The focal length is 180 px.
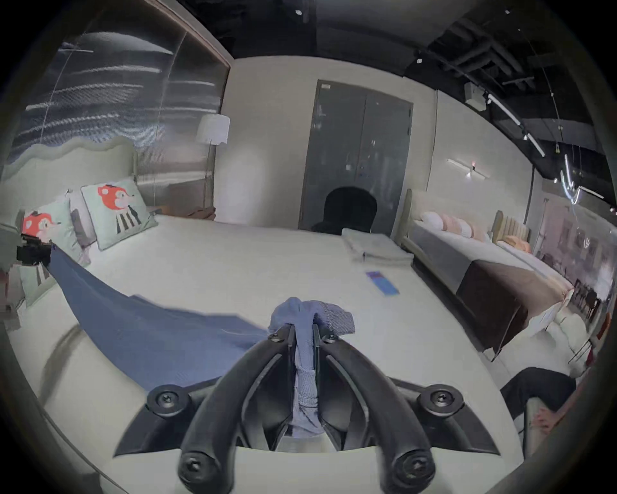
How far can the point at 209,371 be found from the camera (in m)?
0.240

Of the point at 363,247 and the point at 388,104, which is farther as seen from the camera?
the point at 388,104

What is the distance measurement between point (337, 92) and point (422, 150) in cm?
149.7

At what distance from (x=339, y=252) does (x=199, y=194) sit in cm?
216.6

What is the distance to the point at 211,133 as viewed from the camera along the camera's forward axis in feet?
4.928

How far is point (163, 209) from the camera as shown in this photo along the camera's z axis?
4.895 feet

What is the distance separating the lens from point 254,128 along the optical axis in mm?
2134

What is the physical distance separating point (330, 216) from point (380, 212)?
1.286 metres

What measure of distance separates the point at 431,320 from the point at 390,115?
274.5 cm

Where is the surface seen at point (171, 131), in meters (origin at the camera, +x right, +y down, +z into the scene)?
(-1.428, -1.211, 1.281)

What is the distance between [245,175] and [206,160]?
2.032ft

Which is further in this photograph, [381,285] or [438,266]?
[438,266]

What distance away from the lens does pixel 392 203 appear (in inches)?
99.03

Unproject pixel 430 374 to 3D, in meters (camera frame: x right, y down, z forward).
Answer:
(0.263, 0.273, 0.272)

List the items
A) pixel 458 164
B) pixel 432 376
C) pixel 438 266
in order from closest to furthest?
1. pixel 432 376
2. pixel 438 266
3. pixel 458 164

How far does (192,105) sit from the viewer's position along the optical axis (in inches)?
56.28

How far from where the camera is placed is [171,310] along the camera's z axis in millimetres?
347

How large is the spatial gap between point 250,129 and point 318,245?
88.72 inches

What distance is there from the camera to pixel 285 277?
1.917 feet

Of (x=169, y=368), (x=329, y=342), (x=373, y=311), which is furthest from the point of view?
(x=373, y=311)

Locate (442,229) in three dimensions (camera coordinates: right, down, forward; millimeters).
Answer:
(1749, -246, 1957)

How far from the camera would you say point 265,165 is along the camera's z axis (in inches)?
91.99
